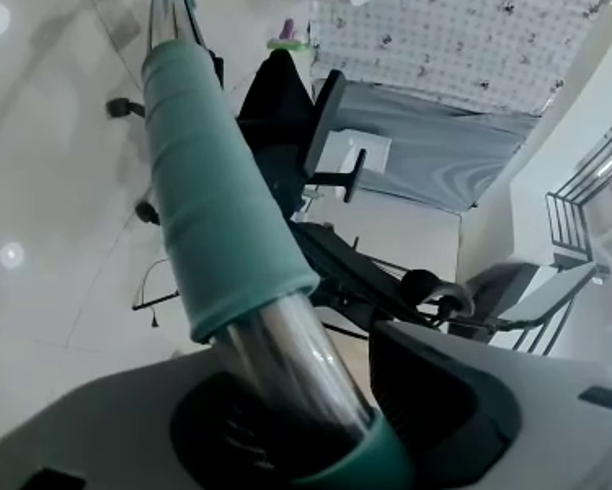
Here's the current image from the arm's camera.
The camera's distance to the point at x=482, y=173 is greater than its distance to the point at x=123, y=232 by 1.06 meters.
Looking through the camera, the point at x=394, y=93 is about 1.54 meters away.
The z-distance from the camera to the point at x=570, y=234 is 2.30 meters.
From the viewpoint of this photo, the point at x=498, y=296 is 2.56 meters away.
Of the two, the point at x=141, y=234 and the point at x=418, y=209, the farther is the point at x=418, y=209.
